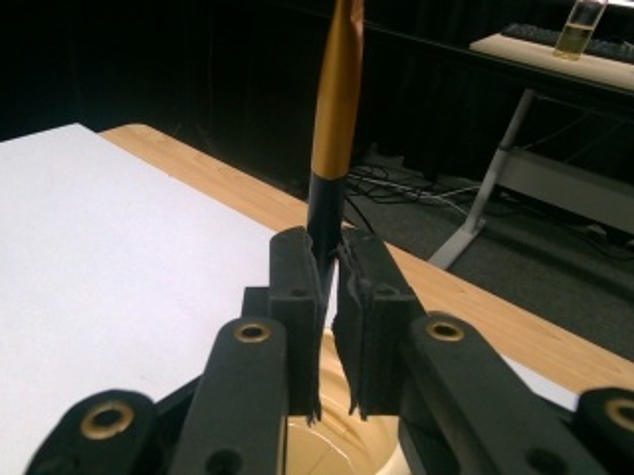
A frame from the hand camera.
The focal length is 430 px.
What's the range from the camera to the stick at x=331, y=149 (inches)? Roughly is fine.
Maybe 3 in.

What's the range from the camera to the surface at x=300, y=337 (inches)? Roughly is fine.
Maybe 3 in.

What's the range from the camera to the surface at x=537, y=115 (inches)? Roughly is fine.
Maybe 61 in.

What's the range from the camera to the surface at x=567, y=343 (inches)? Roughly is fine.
Maybe 16 in.

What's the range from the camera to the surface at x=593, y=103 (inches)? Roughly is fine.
Maybe 35 in.

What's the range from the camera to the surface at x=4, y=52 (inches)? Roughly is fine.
Maybe 41 in.

